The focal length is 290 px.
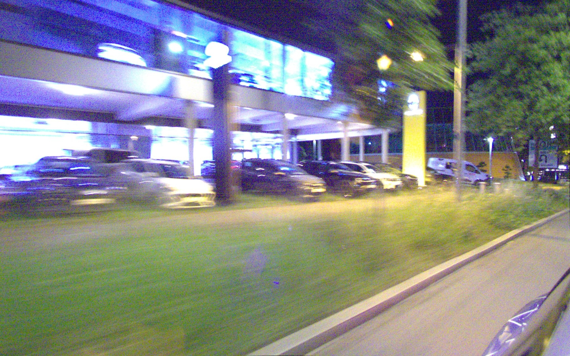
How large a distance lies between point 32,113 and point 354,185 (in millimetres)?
18266

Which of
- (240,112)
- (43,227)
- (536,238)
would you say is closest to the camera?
(43,227)

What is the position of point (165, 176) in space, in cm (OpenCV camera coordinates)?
(-351, 5, 894)

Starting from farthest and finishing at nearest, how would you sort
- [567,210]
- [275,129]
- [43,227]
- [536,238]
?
[275,129], [567,210], [536,238], [43,227]

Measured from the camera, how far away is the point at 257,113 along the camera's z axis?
18795mm

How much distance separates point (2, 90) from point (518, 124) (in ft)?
79.0

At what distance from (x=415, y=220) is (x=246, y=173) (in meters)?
8.83

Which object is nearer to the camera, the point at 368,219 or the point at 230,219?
the point at 368,219

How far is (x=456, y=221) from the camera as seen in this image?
6448mm

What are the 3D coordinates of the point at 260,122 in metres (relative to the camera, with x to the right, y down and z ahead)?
(-1.83, -4.45, 25.99)

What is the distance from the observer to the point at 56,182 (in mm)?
7032

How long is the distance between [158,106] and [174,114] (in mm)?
6167

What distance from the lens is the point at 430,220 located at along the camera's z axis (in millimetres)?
6330

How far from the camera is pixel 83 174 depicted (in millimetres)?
7844

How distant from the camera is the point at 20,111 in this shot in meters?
16.5

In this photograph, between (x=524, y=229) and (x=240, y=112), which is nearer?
(x=524, y=229)

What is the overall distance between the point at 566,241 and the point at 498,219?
1315 millimetres

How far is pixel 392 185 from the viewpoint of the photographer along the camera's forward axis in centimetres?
1562

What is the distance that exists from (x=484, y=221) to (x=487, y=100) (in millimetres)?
9673

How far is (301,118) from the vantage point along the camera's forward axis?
78.6 ft

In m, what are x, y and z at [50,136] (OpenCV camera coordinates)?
(-13.59, -2.16, 17.35)

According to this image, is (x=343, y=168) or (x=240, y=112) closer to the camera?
(x=343, y=168)

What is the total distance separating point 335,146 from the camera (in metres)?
53.3
